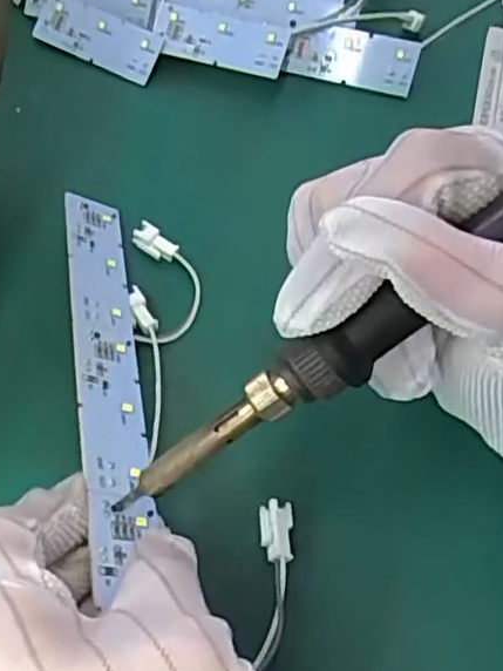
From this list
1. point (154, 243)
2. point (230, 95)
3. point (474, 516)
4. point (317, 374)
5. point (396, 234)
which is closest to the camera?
point (396, 234)

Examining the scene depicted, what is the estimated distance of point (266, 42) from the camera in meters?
0.34

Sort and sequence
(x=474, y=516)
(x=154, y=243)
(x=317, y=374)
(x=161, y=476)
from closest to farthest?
(x=317, y=374) < (x=161, y=476) < (x=474, y=516) < (x=154, y=243)

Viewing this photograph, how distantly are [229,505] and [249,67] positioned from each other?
201 mm

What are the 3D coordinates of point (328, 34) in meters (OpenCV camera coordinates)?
(0.036, -0.142, 0.350)

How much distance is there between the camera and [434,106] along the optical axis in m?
0.35

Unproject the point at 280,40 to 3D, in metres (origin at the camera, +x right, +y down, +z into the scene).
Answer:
(0.013, -0.136, 0.340)

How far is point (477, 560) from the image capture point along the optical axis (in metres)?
0.25

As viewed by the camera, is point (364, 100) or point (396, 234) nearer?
point (396, 234)

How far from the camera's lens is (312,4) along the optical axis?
359 mm

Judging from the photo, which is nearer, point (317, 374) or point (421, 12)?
point (317, 374)

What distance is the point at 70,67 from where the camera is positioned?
35.6 cm

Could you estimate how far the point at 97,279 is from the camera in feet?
0.91

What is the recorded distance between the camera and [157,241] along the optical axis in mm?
298

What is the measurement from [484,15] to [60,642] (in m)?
0.33

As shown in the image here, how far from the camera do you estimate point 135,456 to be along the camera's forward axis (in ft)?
0.78

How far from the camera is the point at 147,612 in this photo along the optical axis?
0.565ft

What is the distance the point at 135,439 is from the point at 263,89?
18.4 cm

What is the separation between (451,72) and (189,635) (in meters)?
0.29

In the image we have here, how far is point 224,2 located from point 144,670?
30.8 cm

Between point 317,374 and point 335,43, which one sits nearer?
point 317,374

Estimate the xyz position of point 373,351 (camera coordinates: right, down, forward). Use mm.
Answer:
(31, 4, 192)
